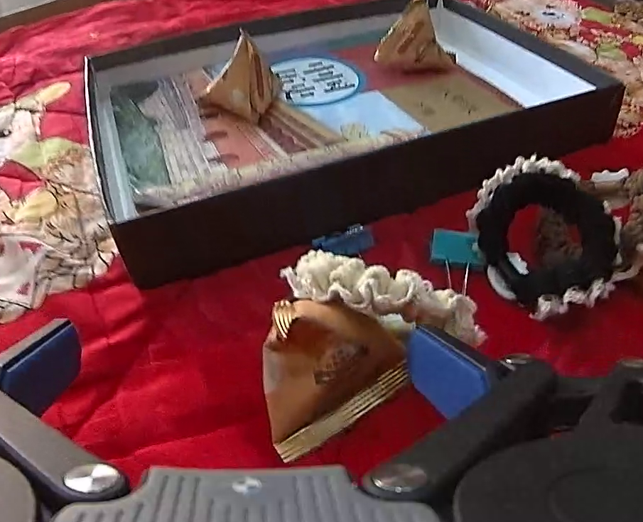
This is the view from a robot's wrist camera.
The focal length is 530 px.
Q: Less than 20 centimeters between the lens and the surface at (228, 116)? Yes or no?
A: No.
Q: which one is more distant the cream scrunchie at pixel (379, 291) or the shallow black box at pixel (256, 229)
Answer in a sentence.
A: My answer is the shallow black box.
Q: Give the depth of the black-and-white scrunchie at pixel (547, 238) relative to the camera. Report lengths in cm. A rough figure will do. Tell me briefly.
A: Estimated at 24 centimeters.
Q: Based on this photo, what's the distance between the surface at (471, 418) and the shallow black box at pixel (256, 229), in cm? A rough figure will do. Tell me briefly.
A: Close to 17 centimeters.
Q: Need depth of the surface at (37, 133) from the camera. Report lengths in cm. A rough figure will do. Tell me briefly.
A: Estimated at 35 centimeters.
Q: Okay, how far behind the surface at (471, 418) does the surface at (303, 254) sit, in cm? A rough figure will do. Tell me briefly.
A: Just about 17 centimeters.
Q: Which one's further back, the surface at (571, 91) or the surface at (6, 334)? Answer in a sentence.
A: The surface at (571, 91) lies farther out.
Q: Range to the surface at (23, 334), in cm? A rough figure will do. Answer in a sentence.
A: I'd estimate 21 centimeters.
